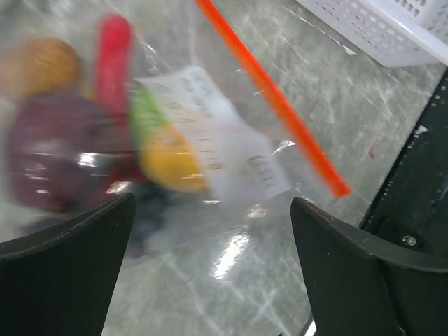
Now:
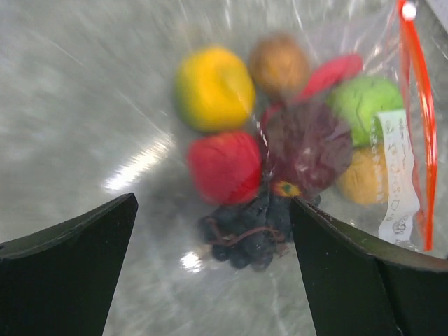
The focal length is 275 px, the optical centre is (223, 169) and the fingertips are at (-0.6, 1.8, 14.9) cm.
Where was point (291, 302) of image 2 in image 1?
[212, 299]
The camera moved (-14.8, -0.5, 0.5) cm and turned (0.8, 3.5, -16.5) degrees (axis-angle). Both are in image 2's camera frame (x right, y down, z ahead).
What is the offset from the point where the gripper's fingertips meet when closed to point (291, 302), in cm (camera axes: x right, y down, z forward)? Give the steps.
In image 1: (212, 299)
Lens distortion: small
With the camera's turn undone = (212, 299) rotated by (-0.8, -3.5, 16.5) degrees = (158, 294)
Shift in x = 158 - 291 = -133 px
Pixels from centre = 158 - 223 = -65 px
Depth = (focal length * move right - pixels from centre * move ahead) / shift = (275 * (-14.8) - (-65) * 0.5) / (-133) = (-4070 - (-32.5)) / (-133) = -4037.5 / (-133) = 30.4 cm
Right of the camera ~ 7.7 cm
Down from the camera ~ 14.8 cm
From the fingertips = (right, down, depth) - fingertips = (7.7, 14.8, 30.4) - (-0.6, 1.8, 14.9) = (8.3, 13.0, 15.5) cm
Between the fingers? no
